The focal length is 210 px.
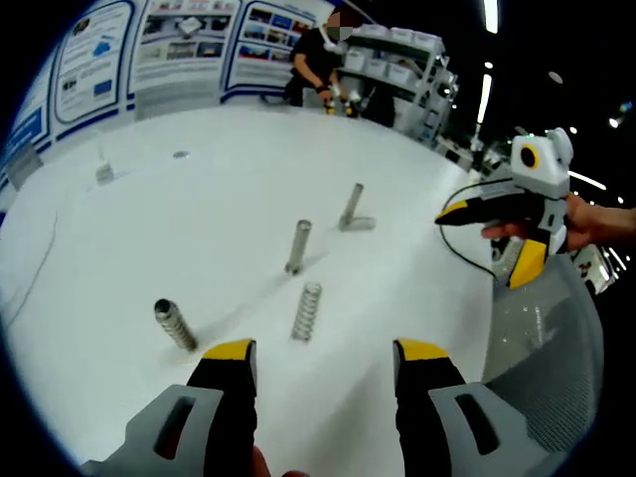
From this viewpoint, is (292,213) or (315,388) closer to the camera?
(315,388)

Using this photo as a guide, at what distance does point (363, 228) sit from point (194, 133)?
19.82 inches

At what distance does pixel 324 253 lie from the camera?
23.4 cm

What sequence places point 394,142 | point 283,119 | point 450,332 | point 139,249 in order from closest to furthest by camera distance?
point 139,249 < point 450,332 < point 283,119 < point 394,142

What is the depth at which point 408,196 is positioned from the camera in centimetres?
43.5

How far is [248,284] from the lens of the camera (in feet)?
0.590

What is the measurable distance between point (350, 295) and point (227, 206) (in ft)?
0.612

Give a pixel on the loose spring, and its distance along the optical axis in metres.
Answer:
(309, 311), 0.175 metres

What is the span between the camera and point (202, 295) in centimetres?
15.7

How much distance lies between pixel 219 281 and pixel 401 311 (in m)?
0.182

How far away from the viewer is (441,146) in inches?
170.58

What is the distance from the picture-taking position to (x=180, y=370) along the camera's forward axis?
0.106 meters

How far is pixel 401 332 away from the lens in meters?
0.181

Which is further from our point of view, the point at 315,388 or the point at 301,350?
the point at 301,350

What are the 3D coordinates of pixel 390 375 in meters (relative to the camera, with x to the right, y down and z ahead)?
(0.058, 0.111, 0.146)

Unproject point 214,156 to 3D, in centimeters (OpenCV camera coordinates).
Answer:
(-20.9, -16.9, 34.9)

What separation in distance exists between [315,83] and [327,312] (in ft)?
4.574

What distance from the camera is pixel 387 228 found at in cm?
30.9
